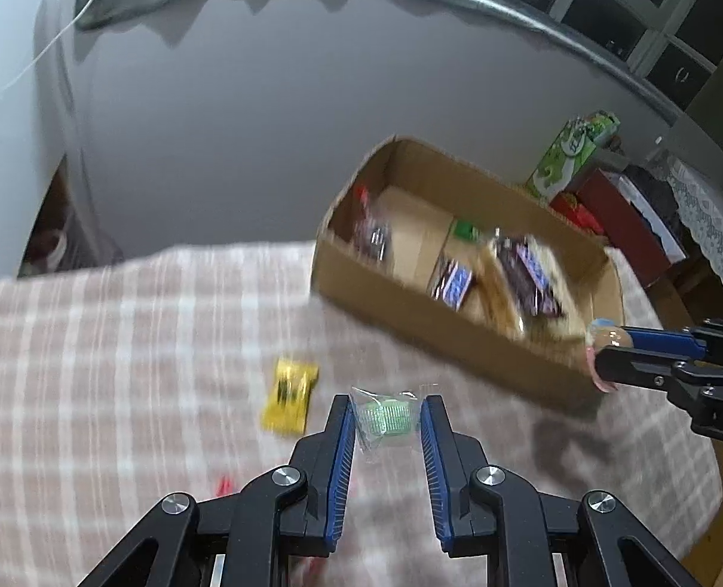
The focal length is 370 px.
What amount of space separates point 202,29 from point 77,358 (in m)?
0.50

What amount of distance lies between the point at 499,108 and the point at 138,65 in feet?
2.35

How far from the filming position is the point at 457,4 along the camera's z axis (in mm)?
475

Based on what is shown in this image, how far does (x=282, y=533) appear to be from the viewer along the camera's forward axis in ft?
0.20

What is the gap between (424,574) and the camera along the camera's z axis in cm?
18.0

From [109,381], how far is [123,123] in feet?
1.74

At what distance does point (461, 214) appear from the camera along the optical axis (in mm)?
363

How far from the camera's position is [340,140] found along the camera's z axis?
2.266 ft

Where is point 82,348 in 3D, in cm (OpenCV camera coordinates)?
(-20.4, 3.6, 20.8)

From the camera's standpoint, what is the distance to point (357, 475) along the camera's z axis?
21.3cm

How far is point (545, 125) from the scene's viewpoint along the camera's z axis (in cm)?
75.9

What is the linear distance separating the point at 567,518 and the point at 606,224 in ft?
3.03

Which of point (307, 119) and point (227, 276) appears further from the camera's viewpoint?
point (307, 119)

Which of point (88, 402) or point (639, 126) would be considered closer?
point (88, 402)

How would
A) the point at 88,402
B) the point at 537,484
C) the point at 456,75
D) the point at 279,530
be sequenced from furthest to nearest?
1. the point at 456,75
2. the point at 537,484
3. the point at 88,402
4. the point at 279,530

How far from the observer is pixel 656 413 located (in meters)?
0.29

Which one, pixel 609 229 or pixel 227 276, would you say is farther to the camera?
pixel 609 229

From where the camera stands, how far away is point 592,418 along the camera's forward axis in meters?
0.28

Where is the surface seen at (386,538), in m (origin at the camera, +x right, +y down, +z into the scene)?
(0.013, 0.153, 0.192)

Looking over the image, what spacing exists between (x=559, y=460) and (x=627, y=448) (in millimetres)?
95

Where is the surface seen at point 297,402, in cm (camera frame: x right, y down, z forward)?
(-4.1, 6.9, 22.4)

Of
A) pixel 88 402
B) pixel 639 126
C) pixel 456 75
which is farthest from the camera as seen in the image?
pixel 639 126

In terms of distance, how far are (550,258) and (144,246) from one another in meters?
0.82
